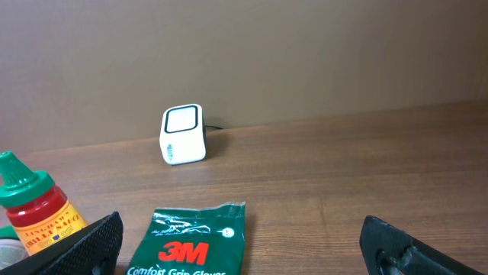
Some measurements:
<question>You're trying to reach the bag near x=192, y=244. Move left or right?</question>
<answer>left</answer>
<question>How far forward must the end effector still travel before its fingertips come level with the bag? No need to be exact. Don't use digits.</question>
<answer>fifteen centimetres</answer>
